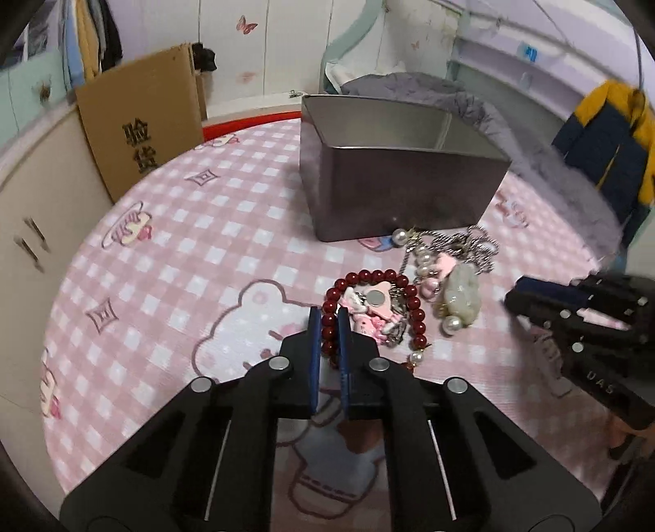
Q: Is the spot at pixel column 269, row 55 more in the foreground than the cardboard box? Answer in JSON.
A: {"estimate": false}
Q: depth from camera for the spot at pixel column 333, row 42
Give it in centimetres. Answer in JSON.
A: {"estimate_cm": 120.7}
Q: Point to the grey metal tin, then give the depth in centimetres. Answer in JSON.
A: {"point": [401, 192], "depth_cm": 14.5}
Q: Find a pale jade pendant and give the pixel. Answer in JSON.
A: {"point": [463, 299]}
